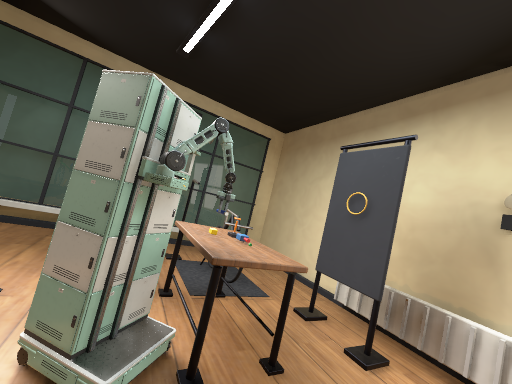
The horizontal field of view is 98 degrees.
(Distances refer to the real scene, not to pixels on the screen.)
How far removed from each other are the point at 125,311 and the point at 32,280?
139.4 cm

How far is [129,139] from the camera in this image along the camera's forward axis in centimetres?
120.6

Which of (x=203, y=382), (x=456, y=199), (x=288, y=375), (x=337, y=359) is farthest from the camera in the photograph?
(x=456, y=199)

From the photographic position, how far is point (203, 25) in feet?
9.214

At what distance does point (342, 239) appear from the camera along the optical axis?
8.415 ft

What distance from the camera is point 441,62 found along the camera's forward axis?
2.604m

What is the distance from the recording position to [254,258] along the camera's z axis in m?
1.541

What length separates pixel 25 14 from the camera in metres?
3.539

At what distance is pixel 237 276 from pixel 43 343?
1845mm

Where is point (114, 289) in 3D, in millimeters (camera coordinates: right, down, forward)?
(-819, 564, 1286)

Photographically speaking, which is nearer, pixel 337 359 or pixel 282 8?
pixel 337 359

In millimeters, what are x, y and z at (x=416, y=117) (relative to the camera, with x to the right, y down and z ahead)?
(2293, -1064, 3175)

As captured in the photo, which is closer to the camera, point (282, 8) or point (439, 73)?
point (282, 8)

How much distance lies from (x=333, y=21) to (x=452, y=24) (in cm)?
111.5

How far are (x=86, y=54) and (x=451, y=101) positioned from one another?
5752 mm

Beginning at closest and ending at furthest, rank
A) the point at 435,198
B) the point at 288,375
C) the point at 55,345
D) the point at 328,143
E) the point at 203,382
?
1. the point at 55,345
2. the point at 203,382
3. the point at 288,375
4. the point at 435,198
5. the point at 328,143

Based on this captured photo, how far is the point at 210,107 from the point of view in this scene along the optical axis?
5.043 metres

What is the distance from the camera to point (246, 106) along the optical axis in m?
4.984

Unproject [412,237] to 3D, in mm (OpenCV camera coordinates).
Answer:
(2006, 583, 2849)

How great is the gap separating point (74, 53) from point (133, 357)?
476.6 centimetres

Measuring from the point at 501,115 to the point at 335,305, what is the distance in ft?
10.081

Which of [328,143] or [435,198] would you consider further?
[328,143]

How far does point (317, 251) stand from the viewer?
4116 millimetres
